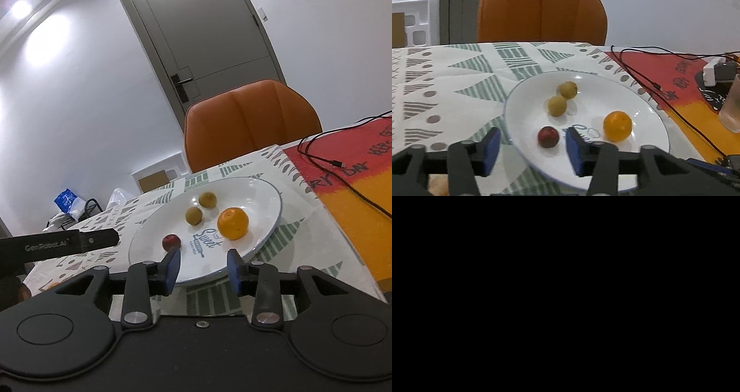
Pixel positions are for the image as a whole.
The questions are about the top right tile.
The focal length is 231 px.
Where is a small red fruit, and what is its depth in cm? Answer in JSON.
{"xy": [548, 137], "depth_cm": 24.6}
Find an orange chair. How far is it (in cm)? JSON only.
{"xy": [541, 4], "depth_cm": 75.0}
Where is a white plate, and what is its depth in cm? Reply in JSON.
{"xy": [644, 133], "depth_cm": 27.1}
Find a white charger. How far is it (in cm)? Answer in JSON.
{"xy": [712, 73], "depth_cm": 45.7}
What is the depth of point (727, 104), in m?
0.345
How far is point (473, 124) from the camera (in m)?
0.268
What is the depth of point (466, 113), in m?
0.280
